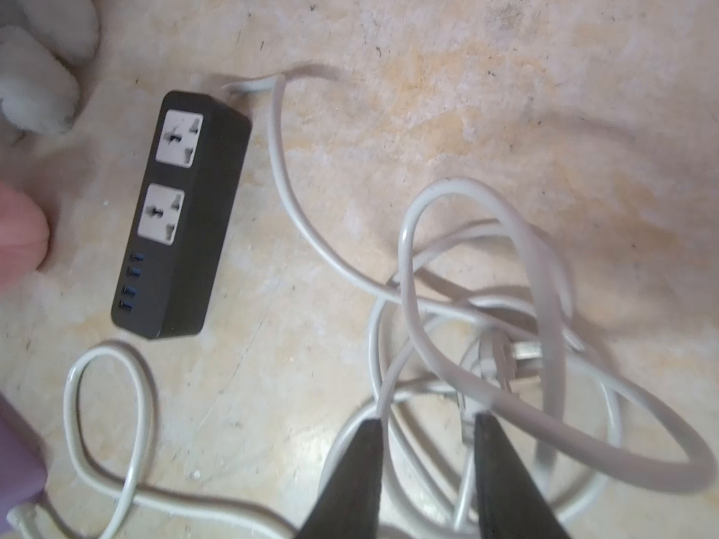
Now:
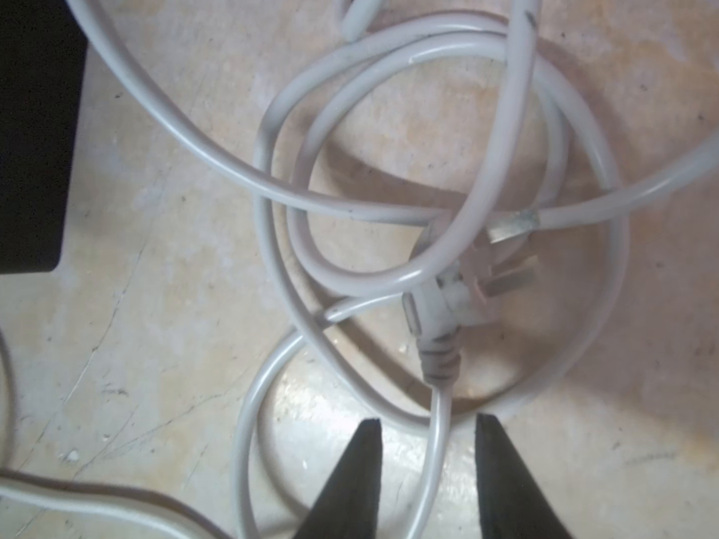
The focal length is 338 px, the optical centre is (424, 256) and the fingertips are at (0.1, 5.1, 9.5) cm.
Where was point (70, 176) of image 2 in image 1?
[216, 270]
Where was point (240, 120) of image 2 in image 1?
[335, 237]
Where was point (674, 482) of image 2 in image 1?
[636, 499]
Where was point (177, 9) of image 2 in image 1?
[297, 167]
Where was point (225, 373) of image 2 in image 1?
[315, 412]
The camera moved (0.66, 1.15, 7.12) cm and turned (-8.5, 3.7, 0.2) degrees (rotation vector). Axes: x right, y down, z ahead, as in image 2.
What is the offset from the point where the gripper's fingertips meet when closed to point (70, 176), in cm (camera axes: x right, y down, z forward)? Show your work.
Match in image 1: (216, 270)
Lens distortion: small
With the camera's turn undone = (216, 270) rotated by (8.5, -3.7, -0.2) degrees = (183, 220)
Parallax in x = 183 − 70 = 113 px
Pixels from centre = 183 − 424 = -241 px
Depth = (focal length × move right − pixels from centre × move ahead) / parallax = (338 × 0.66 − (-241) × 7.12) / 113 = (223.08 − (-1715.92)) / 113 = 1939 / 113 = 17.2 cm
Right of the camera ≈ -18.2 cm
Down from the camera ≈ -3.8 cm
From the fingertips = (right, down, depth) − fingertips = (-18.2, -3.8, 17.2) − (0.1, 5.1, 9.5) = (-18.3, -8.9, 7.7) cm
Is that point where the fingertips would close? no
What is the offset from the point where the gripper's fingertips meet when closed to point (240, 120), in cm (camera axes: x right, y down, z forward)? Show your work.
Match in image 1: (335, 237)
Lens distortion: small
With the camera's turn undone = (335, 237) rotated by (8.5, -3.7, -0.2) degrees = (309, 185)
Parallax in x = 309 − 240 = 69 px
Pixels from centre = 309 − 424 = -115 px
Depth = (focal length × move right − pixels from centre × move ahead) / parallax = (338 × 0.66 − (-115) × 7.12) / 69 = (223.08 − (-818.8)) / 69 = 1041.88 / 69 = 15.1 cm
Right of the camera ≈ -8.3 cm
Down from the camera ≈ -5.7 cm
From the fingertips = (right, down, depth) − fingertips = (-8.3, -5.7, 15.1) − (0.1, 5.1, 9.5) = (-8.4, -10.8, 5.6) cm
Is that point where the fingertips would close? no
